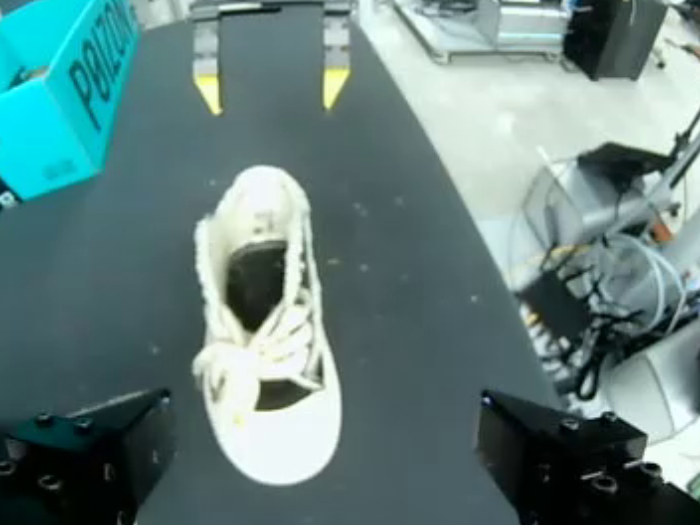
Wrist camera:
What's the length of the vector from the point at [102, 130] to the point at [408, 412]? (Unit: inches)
19.4
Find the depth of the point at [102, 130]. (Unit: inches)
18.3
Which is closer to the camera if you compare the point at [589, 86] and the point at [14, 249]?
point at [14, 249]
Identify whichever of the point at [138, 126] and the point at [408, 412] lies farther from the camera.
point at [138, 126]
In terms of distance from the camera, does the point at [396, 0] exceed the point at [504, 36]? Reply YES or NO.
YES
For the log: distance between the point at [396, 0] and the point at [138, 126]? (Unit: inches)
84.0
